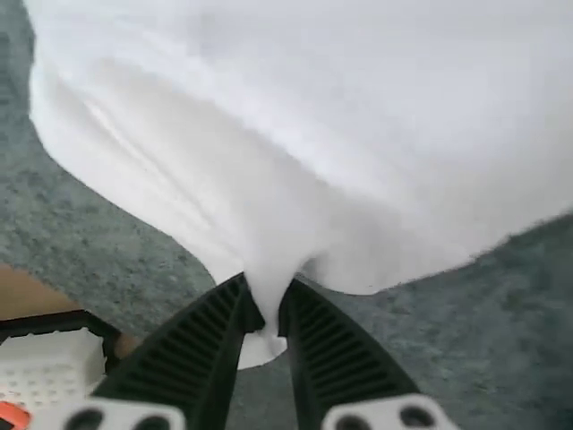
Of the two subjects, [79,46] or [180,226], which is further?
[180,226]

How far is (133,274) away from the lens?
15.5 cm

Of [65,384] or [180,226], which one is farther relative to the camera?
[65,384]

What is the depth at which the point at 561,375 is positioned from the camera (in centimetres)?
15.6

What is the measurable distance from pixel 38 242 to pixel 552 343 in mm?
192

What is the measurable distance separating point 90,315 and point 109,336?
1.3cm

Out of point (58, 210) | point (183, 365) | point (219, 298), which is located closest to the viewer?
point (183, 365)

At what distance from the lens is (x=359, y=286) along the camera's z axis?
0.139 metres

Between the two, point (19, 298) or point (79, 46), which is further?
point (19, 298)

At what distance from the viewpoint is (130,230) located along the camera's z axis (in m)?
0.143

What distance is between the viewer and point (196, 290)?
0.509ft

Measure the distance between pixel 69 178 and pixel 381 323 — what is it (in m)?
0.121

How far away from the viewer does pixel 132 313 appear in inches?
6.59

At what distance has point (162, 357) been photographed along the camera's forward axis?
9.0 cm

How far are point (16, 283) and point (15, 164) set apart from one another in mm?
65

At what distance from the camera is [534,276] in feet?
0.440

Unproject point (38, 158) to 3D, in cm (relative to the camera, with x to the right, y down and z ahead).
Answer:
(-7.9, -1.7, 13.1)

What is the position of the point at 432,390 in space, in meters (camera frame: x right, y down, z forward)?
(0.062, 0.074, 0.170)

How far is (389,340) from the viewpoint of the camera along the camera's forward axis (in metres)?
0.159

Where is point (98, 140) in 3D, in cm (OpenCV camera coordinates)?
(-5.4, -2.1, 12.0)

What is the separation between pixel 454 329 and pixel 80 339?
0.155m

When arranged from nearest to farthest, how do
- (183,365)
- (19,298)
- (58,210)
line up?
(183,365) < (58,210) < (19,298)

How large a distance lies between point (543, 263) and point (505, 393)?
67 mm
